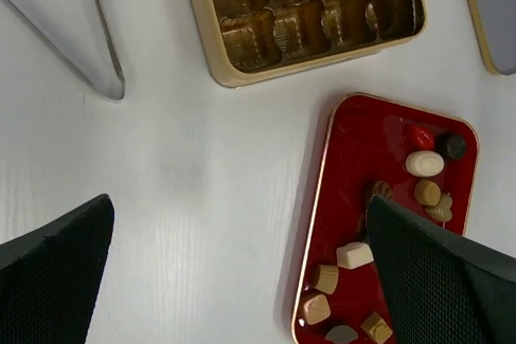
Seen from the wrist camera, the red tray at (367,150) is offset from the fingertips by 117 mm to the right.
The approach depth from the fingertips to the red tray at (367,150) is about 177 mm.
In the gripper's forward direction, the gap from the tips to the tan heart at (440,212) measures 138 mm.
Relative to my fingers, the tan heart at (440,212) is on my right.
